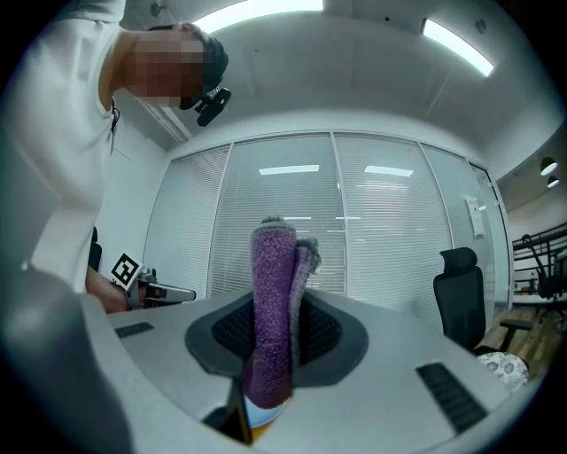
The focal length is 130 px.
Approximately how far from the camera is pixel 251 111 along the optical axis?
1474 mm

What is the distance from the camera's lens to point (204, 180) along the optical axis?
1.268 metres

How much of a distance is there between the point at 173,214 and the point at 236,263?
0.975m

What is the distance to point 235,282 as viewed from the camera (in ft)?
3.123

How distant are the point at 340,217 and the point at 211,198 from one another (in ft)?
3.795

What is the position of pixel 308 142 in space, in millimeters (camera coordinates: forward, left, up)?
(1177, -268, 795)

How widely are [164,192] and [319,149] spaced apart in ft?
6.229

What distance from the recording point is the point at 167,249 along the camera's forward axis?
1127mm

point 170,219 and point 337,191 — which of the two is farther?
point 170,219

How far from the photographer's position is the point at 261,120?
54.02 inches

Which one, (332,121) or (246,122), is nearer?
(332,121)

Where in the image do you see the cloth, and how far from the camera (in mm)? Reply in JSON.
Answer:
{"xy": [273, 301], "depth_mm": 77}

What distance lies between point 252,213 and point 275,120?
3.824 feet

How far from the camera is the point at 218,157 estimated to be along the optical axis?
1.329m

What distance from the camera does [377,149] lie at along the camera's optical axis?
1.033 meters

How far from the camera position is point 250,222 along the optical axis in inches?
41.71

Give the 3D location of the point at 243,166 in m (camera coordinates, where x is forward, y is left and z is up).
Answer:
(1.228, 0.376, 0.563)

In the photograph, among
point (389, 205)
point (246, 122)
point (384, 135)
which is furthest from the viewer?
point (246, 122)
